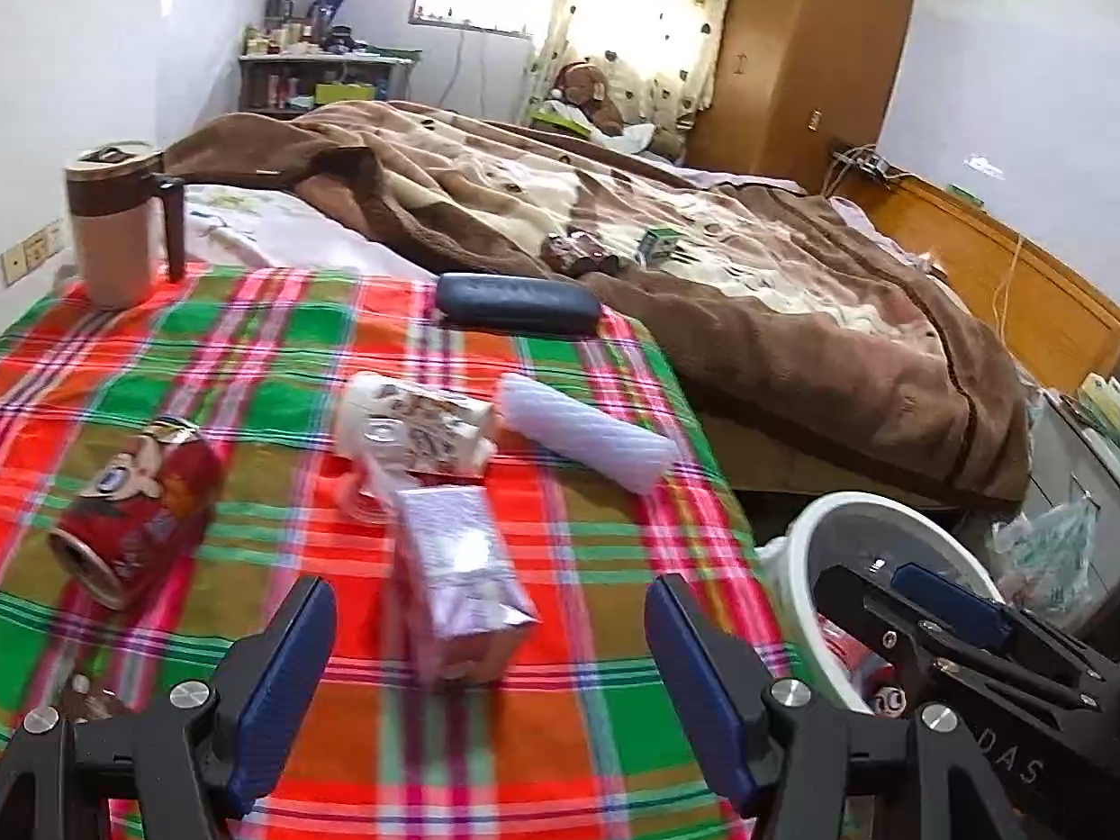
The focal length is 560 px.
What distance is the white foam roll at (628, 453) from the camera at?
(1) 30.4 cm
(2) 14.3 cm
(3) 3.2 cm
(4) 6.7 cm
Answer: 1
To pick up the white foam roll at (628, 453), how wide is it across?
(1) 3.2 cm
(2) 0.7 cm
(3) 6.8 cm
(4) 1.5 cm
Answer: 1
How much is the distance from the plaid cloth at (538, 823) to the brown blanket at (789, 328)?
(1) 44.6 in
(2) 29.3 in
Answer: 2
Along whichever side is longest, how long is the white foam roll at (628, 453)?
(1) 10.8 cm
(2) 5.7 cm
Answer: 1
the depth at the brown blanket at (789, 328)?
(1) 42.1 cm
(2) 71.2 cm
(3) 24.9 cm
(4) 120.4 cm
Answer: 2
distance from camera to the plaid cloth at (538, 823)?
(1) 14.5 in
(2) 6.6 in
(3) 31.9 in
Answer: 2
